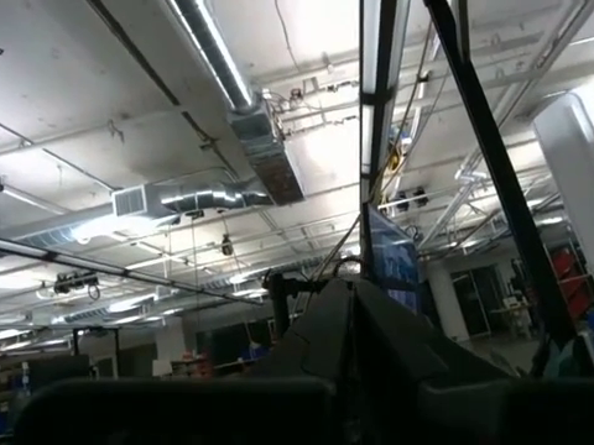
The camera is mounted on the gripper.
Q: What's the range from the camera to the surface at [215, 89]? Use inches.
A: 111.4 in
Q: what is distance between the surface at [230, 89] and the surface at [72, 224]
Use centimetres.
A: 222.5 cm
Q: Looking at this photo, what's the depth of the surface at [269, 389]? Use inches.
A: 1.4 in
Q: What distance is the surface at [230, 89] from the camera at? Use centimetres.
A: 241.6 cm
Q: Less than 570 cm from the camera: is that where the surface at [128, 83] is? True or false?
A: true
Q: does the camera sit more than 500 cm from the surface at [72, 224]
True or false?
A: false
